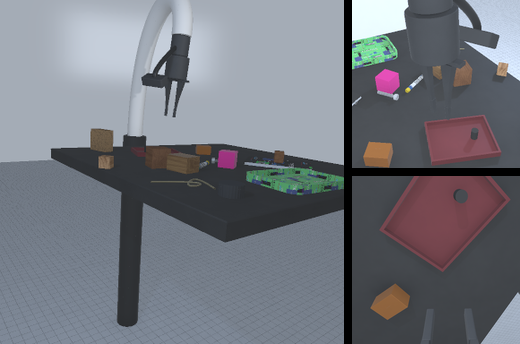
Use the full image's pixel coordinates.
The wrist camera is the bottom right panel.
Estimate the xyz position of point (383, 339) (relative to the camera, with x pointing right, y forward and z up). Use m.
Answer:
(-0.107, 0.304, -0.163)

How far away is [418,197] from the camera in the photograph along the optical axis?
0.178 meters

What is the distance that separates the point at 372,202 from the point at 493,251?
6.95 inches

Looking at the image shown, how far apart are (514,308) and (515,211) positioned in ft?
4.774

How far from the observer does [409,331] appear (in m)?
0.295

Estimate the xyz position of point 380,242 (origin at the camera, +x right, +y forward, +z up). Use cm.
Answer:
(-7.5, 20.7, 2.4)

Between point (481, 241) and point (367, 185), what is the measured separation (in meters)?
0.160

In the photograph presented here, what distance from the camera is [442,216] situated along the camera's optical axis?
188mm

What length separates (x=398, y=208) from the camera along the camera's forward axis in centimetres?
18.4

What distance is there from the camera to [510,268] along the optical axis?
228 mm

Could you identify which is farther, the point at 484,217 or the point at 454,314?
the point at 454,314

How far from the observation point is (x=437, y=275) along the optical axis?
0.233 metres

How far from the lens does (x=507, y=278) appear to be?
238mm

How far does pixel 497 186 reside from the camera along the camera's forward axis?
6.41 inches

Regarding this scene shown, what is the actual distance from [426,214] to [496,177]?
95 millimetres
